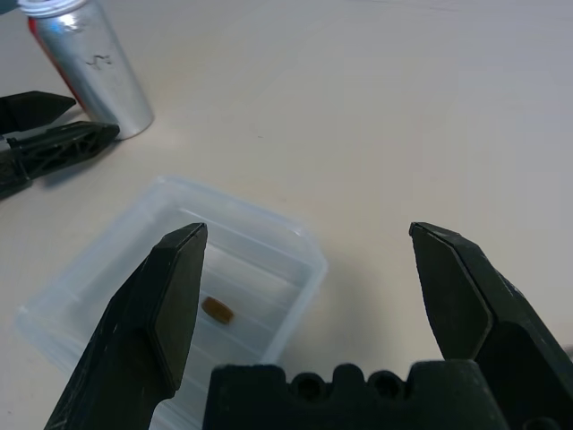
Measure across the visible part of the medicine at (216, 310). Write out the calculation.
Real span ≈ 1.9 cm
Edge pixels: (203, 301), (231, 320)
Span in pixels = √((231 − 203)² + (320 − 301)²) = 34 px
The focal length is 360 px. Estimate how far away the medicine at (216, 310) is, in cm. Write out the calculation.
Distance = focal length × real span / span in pixels = 360 × 1.9 / 34 = 20.1 cm
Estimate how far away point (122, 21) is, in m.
0.530
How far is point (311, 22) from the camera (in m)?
0.415
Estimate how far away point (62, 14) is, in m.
0.242
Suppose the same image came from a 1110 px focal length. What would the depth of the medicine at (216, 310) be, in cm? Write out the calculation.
Distance = focal length × real span / span in pixels = 1110 × 1.9 / 34 = 62.0 cm
